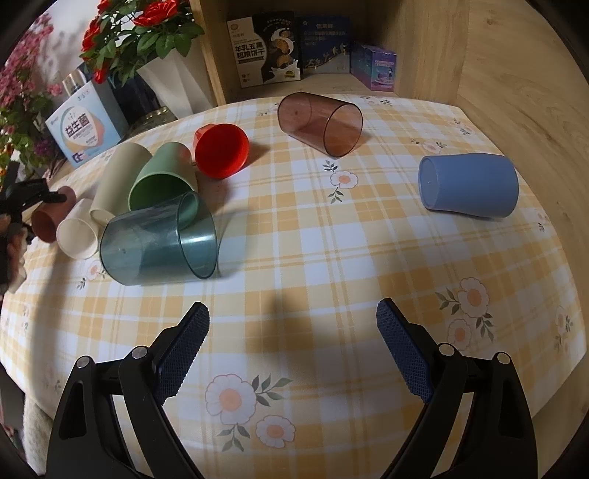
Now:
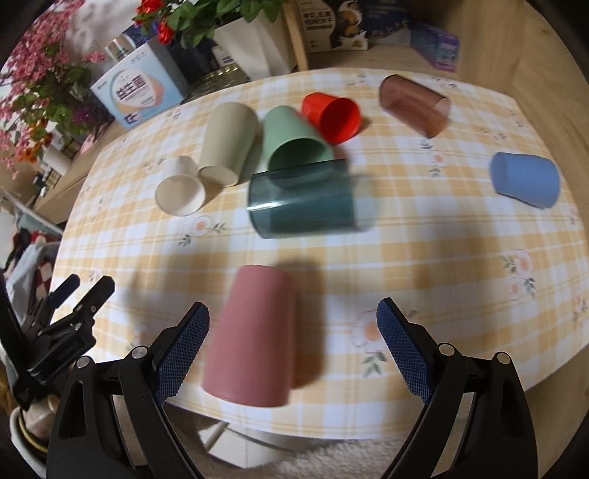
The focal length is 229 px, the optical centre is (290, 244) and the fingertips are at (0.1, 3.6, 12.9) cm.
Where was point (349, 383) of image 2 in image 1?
[207, 454]
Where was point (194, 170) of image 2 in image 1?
[88, 213]
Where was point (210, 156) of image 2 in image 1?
[98, 199]
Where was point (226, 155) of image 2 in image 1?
[111, 197]
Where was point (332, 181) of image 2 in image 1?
[170, 220]
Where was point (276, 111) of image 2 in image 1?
[162, 148]
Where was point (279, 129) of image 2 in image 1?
[147, 167]
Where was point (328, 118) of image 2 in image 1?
[207, 150]
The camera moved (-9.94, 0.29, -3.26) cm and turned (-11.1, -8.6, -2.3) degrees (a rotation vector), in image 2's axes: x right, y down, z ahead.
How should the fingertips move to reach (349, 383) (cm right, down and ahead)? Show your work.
In image 1: (207, 454)
Lens distortion: too large to triangulate
Depth by eye ≈ 17.1 cm
Right of the camera ≈ 5.2 cm
Down from the camera ≈ 12.2 cm
From the fingertips = (right, down, depth) - fingertips = (5.2, 12.2, 17.1) - (0.1, 3.6, 12.9) = (5.1, 8.6, 4.2) cm
Between the fingers? no
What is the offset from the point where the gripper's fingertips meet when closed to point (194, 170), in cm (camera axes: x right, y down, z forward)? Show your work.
In image 1: (88, 213)
Lens distortion: too large to triangulate
Depth by eye ≈ 25.4 cm
Right of the camera ≈ -11.9 cm
Down from the camera ≈ -9.2 cm
From the fingertips = (right, down, depth) - fingertips = (-11.9, -9.2, 25.4) - (0.1, 3.6, 12.9) = (-12.0, -12.8, 12.5) cm
Between the fingers? no
